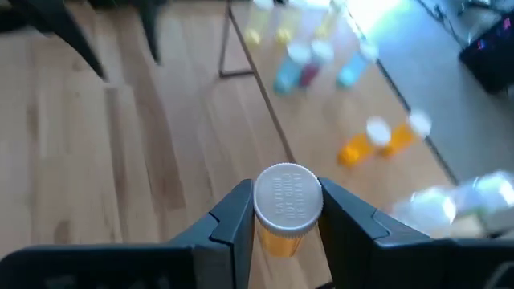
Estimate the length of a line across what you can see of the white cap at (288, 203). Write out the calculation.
Real size ≈ 2.7 cm
Edges: (288, 163), (288, 237)
Size in pixels = 237 - 163 = 74 px
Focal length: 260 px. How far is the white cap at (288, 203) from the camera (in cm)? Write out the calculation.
Depth = focal length × real size / size in pixels = 260 × 2.7 / 74 = 9.5 cm
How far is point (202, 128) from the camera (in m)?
0.437
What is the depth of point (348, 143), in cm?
31.3
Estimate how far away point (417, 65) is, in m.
2.044
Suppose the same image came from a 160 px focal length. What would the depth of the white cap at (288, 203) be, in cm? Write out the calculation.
Depth = focal length × real size / size in pixels = 160 × 2.7 / 74 = 5.8 cm
